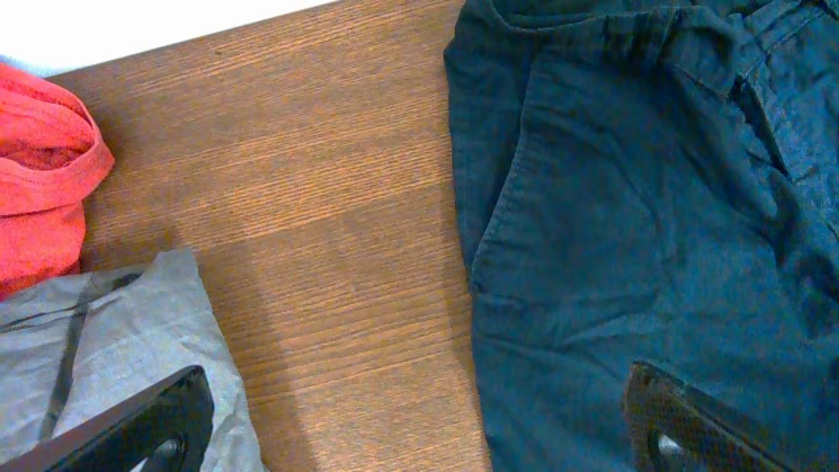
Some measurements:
Input: If the camera were level and pointing due south, would the grey garment at x=102, y=329 be toward the east or west?
Output: east
Input: The navy cloth at x=645, y=109 gets reached by a sideways scan starting at the image centre if the scan goes which way, left or right?
Output: right
